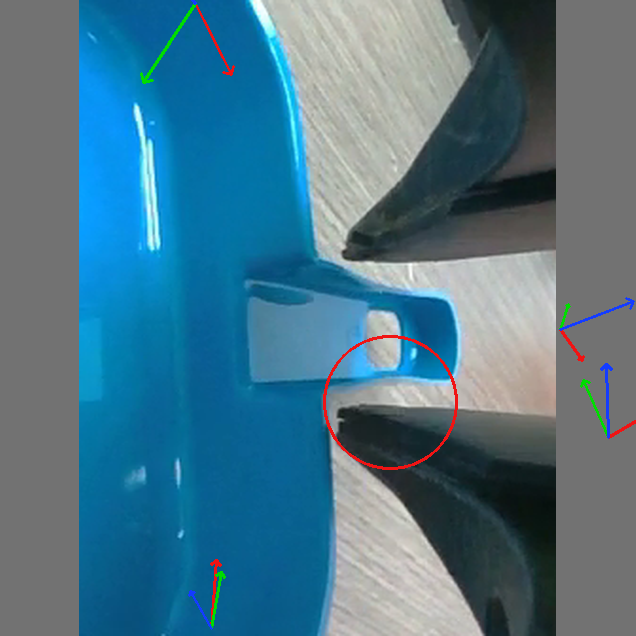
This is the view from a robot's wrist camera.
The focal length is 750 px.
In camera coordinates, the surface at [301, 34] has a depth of 0.170 m.
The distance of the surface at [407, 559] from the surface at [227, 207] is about 0.112 m.
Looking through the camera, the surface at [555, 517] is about 0.062 m away.
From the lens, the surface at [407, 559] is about 0.188 m away.
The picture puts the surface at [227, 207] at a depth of 0.115 m.
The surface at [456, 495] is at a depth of 0.088 m.
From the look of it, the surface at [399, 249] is 0.122 m from the camera.
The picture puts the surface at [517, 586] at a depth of 0.065 m.
